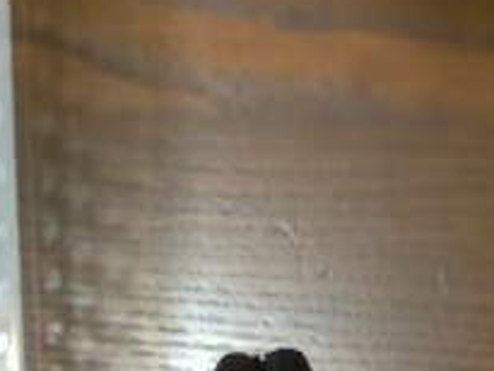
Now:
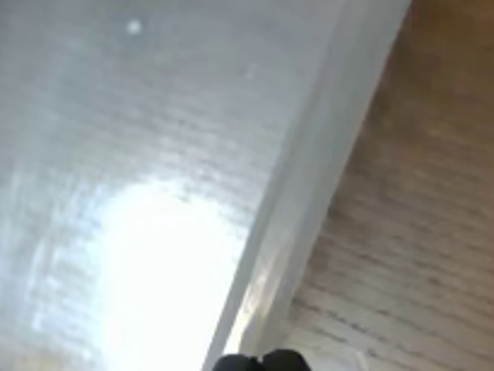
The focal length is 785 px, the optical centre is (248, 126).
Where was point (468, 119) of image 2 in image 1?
[36, 214]
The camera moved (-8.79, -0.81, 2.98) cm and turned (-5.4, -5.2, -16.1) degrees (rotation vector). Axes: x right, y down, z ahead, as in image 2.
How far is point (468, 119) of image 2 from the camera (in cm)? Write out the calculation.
Same point in image 1: (36, 214)
Lens distortion: small
With the camera's turn undone = (36, 214) rotated by (5.4, 5.2, 16.1) degrees = (105, 89)
Disparity in x = 105 - 468 = -363 px
Pixels from centre = 105 - 248 = -143 px
Depth = (focal length * move right - pixels from centre * move ahead) / disparity = (785 * (-8.79) - (-143) * 2.98) / (-363) = (-6900.15 - (-426.14)) / (-363) = -6474.01 / (-363) = 17.8 cm
